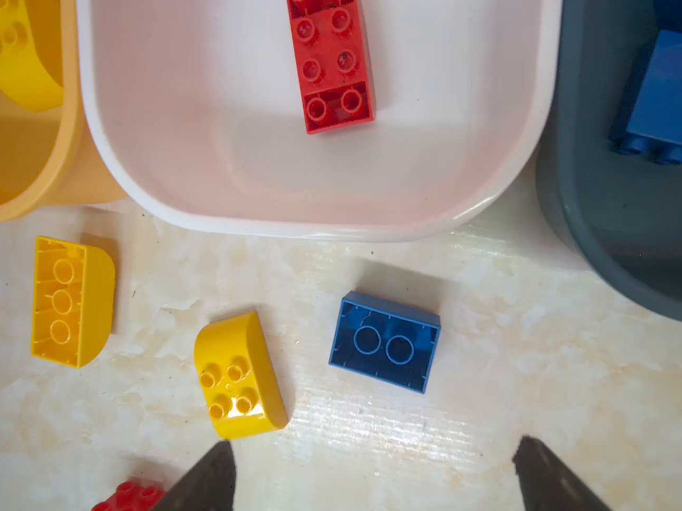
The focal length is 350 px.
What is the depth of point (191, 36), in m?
0.172
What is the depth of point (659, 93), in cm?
14.2
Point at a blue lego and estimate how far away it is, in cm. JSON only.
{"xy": [386, 335], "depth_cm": 17.1}
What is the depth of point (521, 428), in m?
0.182
